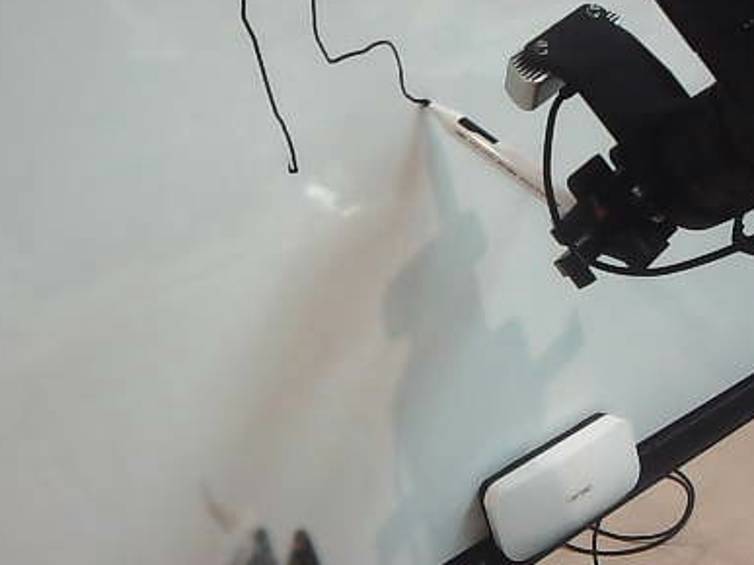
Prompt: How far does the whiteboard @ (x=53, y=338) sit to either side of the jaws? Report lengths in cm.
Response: left by 16.5 centimetres

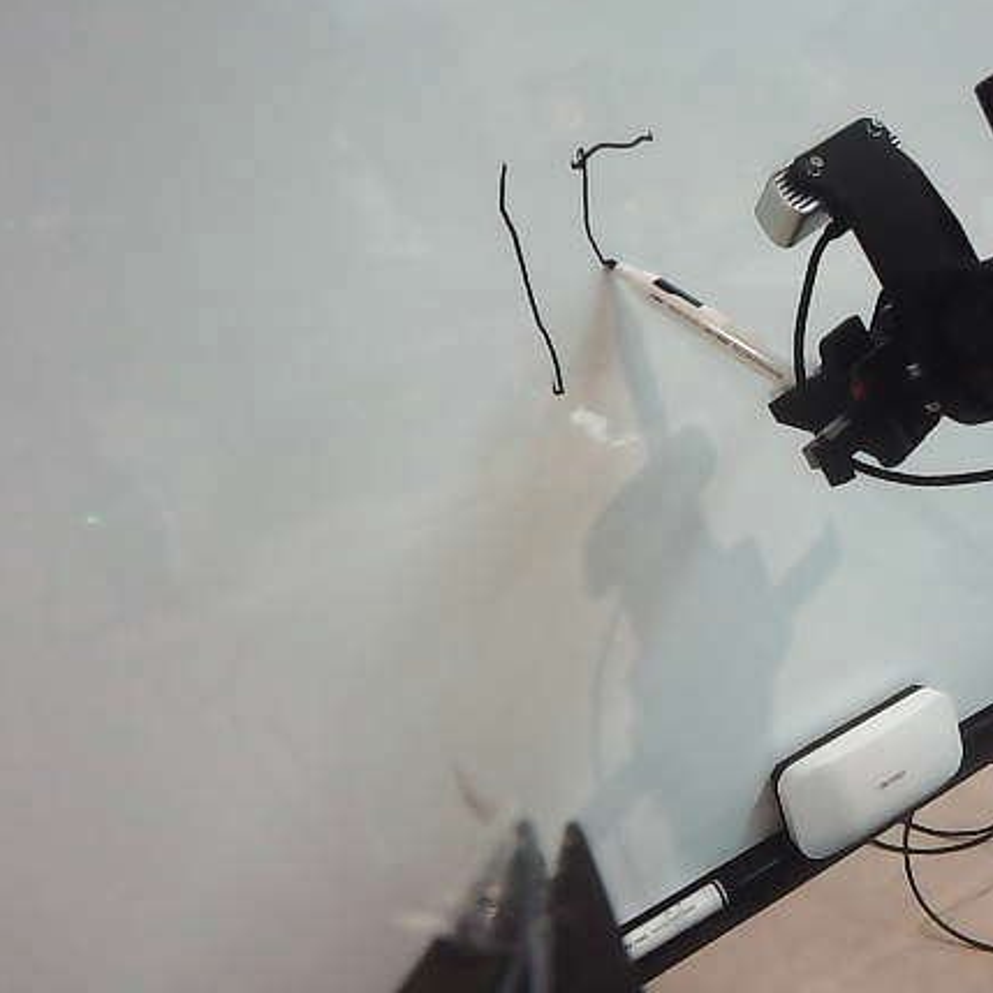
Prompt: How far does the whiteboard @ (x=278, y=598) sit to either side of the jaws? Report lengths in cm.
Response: left by 16.6 centimetres

